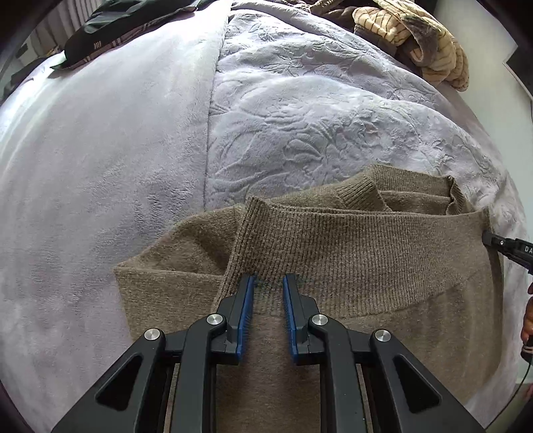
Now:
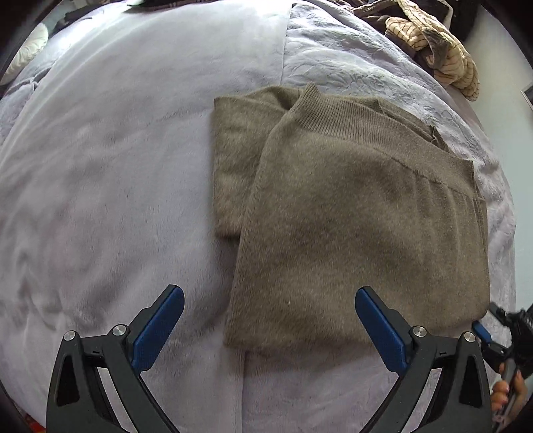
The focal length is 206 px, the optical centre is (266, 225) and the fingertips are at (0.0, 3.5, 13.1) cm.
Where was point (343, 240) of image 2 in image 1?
out of view
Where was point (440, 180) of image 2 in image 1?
[458, 279]
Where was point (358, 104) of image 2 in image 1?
[341, 212]
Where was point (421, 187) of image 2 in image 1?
[434, 311]
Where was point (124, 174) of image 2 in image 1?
[72, 370]
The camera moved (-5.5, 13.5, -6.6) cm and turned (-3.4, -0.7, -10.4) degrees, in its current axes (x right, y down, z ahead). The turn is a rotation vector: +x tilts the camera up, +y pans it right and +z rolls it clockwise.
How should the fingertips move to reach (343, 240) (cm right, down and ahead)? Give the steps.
Match in image 1: out of view, so can't triangulate
Depth ≈ 15.5 cm
Right of the camera ≈ 6.1 cm
Down from the camera ≈ 1.2 cm
Offset = (right, down, depth) - fingertips = (6.1, 1.2, 15.5) - (0.0, 3.5, 13.1) = (6.1, -2.3, 2.4) cm
Between the fingers? no
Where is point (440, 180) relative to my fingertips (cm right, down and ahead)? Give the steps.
Match in image 1: (458, 279)
Lens distortion: too large to triangulate
Depth ≈ 19.3 cm
Right of the camera ≈ 22.8 cm
Down from the camera ≈ -5.9 cm
Offset = (right, down, depth) - fingertips = (22.8, -5.9, 19.3) - (0.0, 3.5, 13.1) = (22.8, -9.4, 6.2) cm
Between the fingers? no
